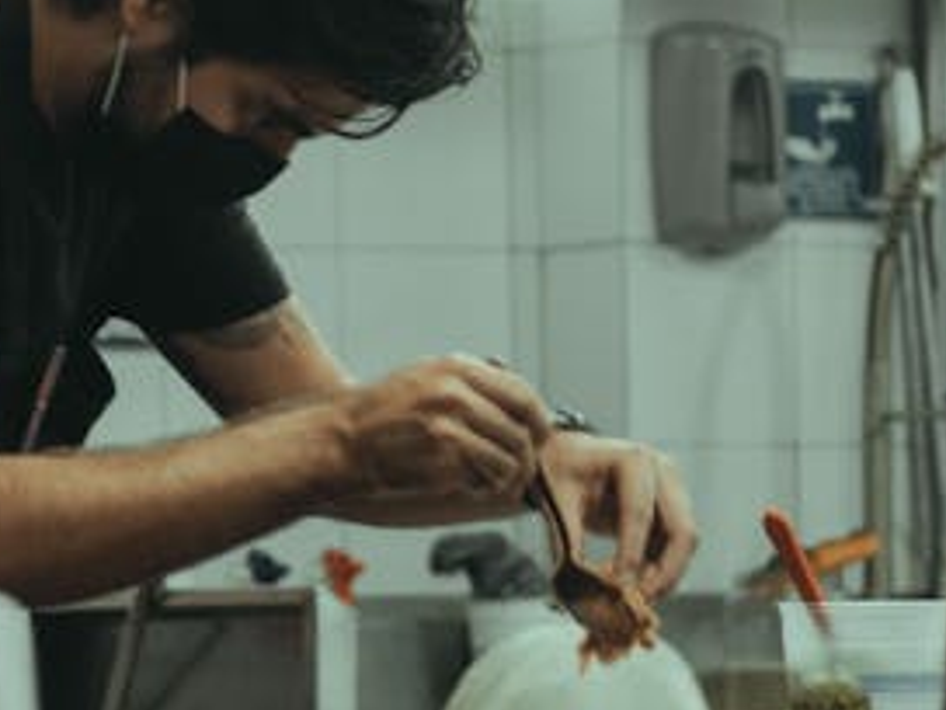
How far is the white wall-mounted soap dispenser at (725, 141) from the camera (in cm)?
509.8
